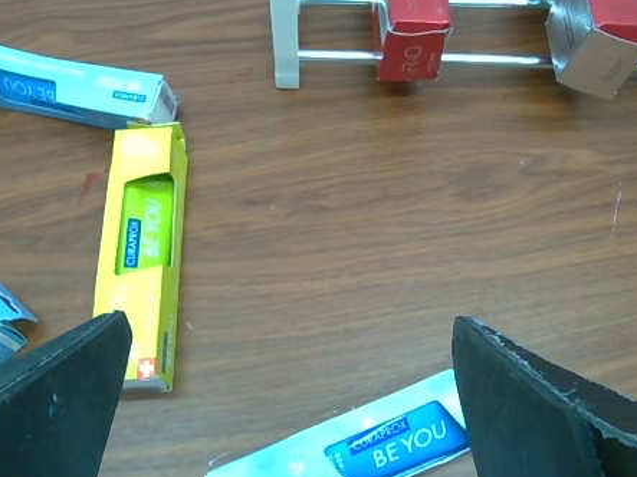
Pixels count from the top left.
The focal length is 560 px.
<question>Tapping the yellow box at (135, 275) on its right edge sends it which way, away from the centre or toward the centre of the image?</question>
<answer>Away from the centre</answer>
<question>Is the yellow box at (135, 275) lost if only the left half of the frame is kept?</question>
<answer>No</answer>
